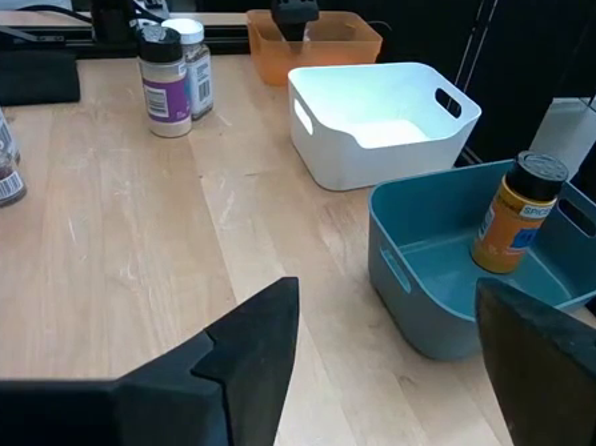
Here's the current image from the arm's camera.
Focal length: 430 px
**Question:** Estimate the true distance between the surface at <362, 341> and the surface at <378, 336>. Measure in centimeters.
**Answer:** approx. 1.4 cm

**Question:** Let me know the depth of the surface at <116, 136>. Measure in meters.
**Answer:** approx. 0.513 m

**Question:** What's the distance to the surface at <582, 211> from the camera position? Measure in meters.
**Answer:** approx. 0.362 m

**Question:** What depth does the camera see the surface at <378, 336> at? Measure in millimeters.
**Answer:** approx. 340 mm

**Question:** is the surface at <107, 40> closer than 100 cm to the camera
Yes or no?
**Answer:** yes

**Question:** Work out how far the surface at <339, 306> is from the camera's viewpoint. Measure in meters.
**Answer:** approx. 0.358 m

